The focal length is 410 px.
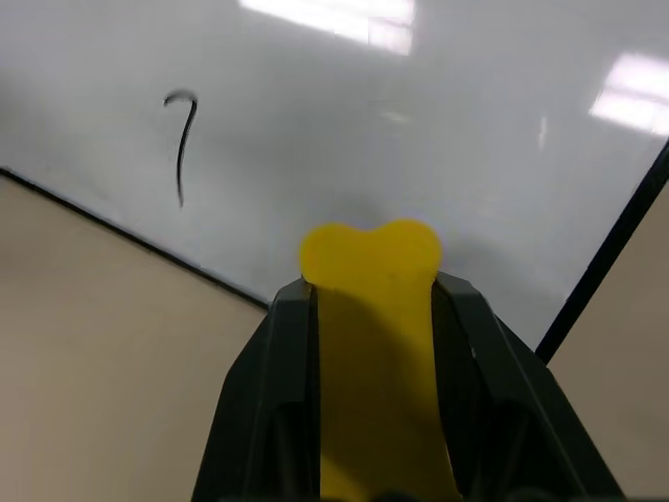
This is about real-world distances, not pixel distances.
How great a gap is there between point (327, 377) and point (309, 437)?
0.071ft

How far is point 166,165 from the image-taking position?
0.183 meters

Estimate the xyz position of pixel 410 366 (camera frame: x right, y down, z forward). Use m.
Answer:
(0.017, 0.025, 0.087)

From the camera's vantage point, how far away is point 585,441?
0.060 m

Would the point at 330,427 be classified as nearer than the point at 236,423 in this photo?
No

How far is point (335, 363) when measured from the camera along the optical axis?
0.088 m

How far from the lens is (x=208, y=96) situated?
0.165 metres

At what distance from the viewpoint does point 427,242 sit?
94 millimetres

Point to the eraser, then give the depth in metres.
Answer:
[370, 315], 0.089 metres

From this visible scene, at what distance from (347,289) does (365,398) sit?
2.3 cm

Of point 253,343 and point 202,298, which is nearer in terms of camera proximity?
point 253,343

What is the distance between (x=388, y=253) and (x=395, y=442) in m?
0.039

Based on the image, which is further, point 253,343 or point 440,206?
point 440,206

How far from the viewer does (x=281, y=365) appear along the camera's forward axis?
66 millimetres

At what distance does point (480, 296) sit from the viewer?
8.3 cm

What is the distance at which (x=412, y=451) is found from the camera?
83 millimetres

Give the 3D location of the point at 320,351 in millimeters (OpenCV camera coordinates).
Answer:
(-2, 22, 88)

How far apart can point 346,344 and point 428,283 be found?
0.022 metres
